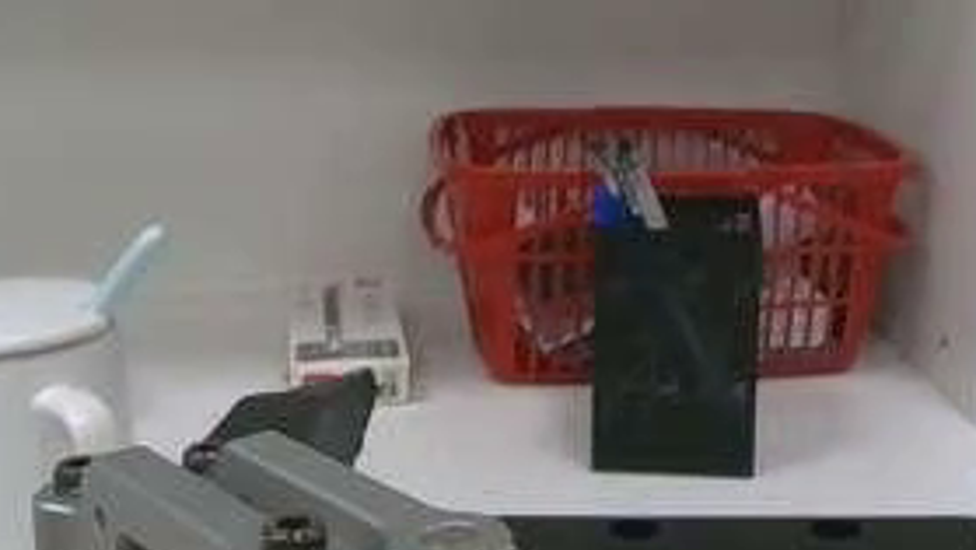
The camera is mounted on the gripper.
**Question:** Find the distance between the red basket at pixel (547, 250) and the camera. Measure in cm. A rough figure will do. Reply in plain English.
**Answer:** The red basket at pixel (547, 250) sits 67 cm from the camera.

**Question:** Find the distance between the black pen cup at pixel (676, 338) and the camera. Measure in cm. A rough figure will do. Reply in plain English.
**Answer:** The black pen cup at pixel (676, 338) sits 58 cm from the camera.

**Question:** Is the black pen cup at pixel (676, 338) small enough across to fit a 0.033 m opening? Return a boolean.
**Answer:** false

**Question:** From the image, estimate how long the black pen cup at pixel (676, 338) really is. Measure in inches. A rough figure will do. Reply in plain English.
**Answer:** Taking its longest dimension, the black pen cup at pixel (676, 338) measures about 5 in.

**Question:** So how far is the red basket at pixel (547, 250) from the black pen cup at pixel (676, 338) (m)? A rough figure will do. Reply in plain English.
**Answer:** The red basket at pixel (547, 250) and the black pen cup at pixel (676, 338) sit about 0.11 m from each other.

